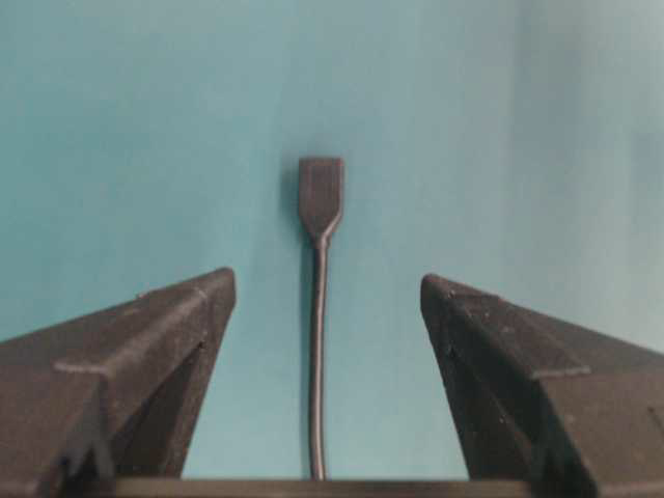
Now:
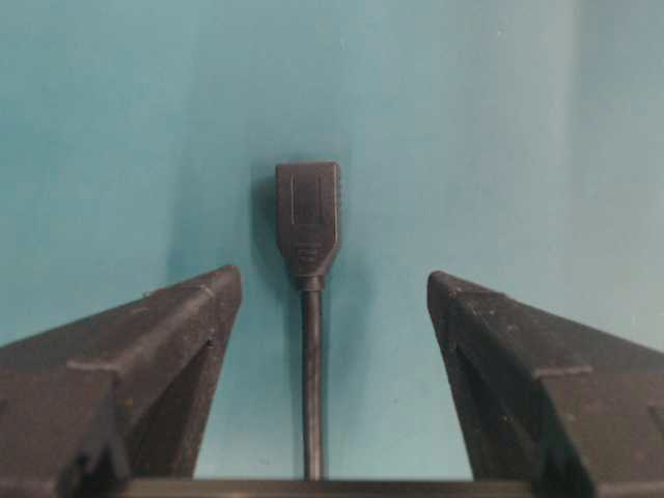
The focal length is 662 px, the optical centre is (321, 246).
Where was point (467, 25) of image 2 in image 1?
[436, 72]
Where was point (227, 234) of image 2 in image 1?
[261, 207]
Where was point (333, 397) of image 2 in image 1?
[332, 329]
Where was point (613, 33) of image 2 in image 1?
[538, 82]
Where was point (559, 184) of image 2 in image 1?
[499, 184]
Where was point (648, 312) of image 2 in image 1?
[562, 278]
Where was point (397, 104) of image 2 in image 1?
[385, 123]
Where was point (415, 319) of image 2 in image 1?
[394, 274]
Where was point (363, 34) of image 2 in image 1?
[363, 74]
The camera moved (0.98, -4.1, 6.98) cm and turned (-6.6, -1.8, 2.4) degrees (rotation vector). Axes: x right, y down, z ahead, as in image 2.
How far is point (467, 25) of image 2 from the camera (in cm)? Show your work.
Same point in image 1: (436, 72)
Lens distortion: small
Without the rotation = (436, 72) rotated by (6.6, 1.8, -2.4) degrees = (453, -19)
Shift in y = -19 - 25 = -44 px
Pixels from centre = -19 - 246 = -265 px
Depth = (focal length * move down - pixels from centre * move ahead) / shift = (662 * (-4.1) - (-265) * 6.98) / (-44) = (-2714.2 - (-1849.7)) / (-44) = -864.5 / (-44) = 19.6 cm
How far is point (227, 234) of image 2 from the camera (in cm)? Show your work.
Same point in image 1: (261, 207)
Lens distortion: small
Without the rotation = (261, 207) rotated by (6.6, 1.8, -2.4) degrees = (278, 132)
Shift in y = 132 - 234 = -102 px
Pixels from centre = 132 - 246 = -114 px
Depth = (focal length * move down - pixels from centre * move ahead) / shift = (662 * (-4.1) - (-114) * 6.98) / (-102) = (-2714.2 - (-795.72)) / (-102) = -1918.48 / (-102) = 18.8 cm
